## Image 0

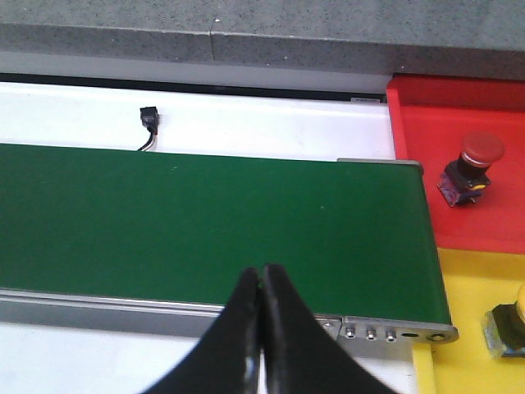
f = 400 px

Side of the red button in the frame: right.
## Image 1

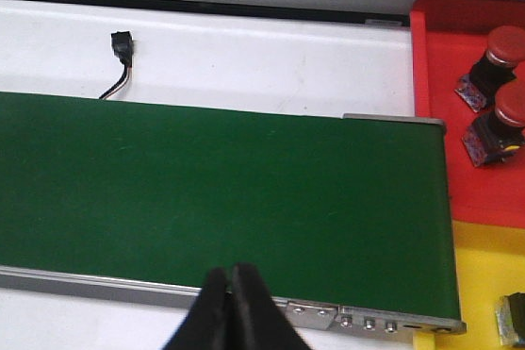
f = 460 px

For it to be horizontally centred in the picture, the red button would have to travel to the left.
